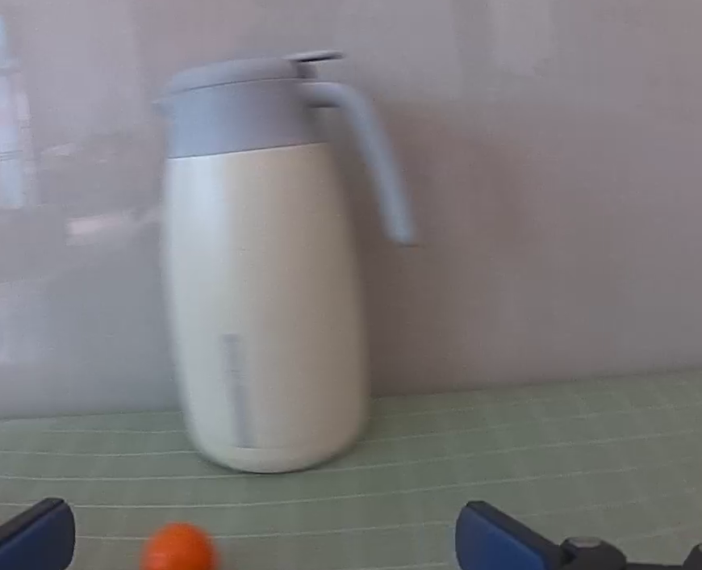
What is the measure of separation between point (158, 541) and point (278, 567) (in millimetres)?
66

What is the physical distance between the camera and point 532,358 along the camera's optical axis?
494 mm

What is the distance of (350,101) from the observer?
0.343 metres

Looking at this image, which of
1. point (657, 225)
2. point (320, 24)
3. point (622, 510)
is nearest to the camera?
point (622, 510)

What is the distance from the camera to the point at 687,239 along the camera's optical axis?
18.68 inches

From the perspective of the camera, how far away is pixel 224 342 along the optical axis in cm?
35.2

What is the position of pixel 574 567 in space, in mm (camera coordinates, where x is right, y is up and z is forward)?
(36, -41, 80)

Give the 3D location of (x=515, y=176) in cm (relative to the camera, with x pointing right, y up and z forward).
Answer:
(13.1, 8.8, 46.2)

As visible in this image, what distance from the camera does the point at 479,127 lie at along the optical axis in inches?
17.83

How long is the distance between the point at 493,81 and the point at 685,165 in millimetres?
187

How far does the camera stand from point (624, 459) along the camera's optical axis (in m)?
0.363

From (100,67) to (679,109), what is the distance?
0.480 m

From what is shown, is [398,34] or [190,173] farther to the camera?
[398,34]

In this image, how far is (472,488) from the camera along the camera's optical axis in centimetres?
34.8

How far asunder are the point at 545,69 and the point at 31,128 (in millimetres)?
419

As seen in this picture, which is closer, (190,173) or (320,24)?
(190,173)

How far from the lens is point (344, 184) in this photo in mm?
451

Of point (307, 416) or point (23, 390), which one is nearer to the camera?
point (307, 416)

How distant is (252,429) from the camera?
0.362 m

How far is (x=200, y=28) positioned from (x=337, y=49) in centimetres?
10.6

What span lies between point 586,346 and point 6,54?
553 mm

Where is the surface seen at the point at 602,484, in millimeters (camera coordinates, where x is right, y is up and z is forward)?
(162, -118, 341)

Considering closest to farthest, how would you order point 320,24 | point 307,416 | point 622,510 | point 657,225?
point 622,510 < point 307,416 < point 320,24 < point 657,225
